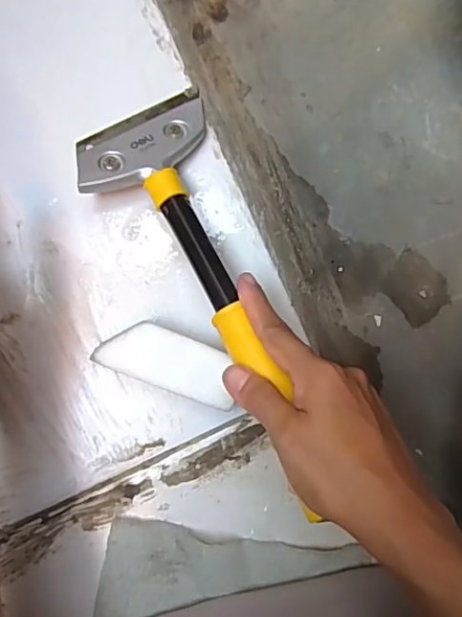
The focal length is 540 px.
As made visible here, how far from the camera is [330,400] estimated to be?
270 millimetres

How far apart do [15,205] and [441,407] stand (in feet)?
1.102

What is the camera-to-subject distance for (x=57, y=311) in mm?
381

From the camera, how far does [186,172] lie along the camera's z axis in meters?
0.391

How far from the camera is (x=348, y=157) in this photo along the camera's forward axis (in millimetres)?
399

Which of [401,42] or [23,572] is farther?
[401,42]

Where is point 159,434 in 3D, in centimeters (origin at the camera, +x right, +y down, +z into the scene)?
(-4.9, 8.7, 38.1)

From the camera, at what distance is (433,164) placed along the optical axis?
40.2 centimetres

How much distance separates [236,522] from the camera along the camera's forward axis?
38.1cm

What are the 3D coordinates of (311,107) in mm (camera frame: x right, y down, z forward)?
(61, -150, 401)

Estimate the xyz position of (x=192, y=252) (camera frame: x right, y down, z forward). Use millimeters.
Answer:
(-24, -36, 350)

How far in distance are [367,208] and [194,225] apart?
0.135 m

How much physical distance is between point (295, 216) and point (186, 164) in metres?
0.087

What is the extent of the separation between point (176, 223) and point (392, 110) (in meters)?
0.190

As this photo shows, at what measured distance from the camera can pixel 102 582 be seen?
1.208 ft

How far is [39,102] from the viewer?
386mm

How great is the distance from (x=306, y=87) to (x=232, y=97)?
56mm

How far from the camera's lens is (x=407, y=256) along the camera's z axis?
0.398 metres

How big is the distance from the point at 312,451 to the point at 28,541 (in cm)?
21.8
